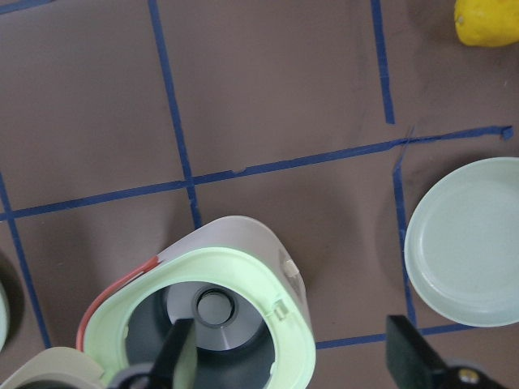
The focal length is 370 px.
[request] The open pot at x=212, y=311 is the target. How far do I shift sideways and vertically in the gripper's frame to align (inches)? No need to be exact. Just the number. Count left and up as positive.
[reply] [+3, -4]
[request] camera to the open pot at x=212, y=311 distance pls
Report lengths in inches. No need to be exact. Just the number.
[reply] 17
